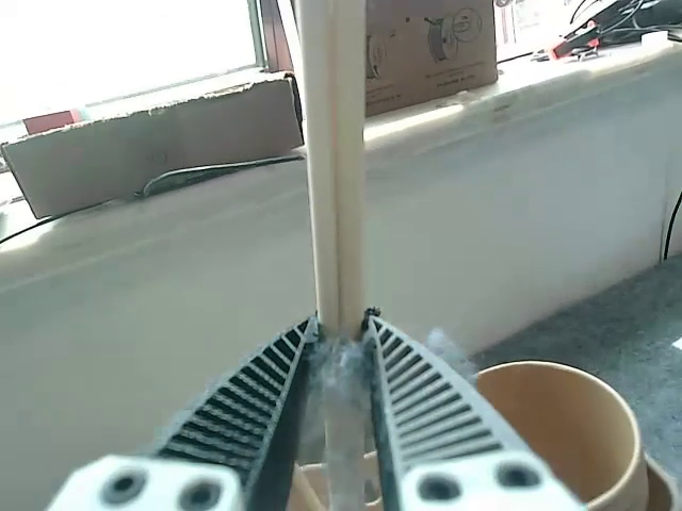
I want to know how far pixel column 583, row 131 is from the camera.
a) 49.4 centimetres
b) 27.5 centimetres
a
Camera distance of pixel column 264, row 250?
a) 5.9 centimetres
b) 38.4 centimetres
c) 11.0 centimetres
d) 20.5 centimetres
b
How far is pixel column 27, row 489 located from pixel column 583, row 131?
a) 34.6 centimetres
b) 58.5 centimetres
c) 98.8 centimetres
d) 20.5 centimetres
b
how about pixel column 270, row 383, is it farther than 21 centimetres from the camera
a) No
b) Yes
a
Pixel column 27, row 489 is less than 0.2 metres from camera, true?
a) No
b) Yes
a
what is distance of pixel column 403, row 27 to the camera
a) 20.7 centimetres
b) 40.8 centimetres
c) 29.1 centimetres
b
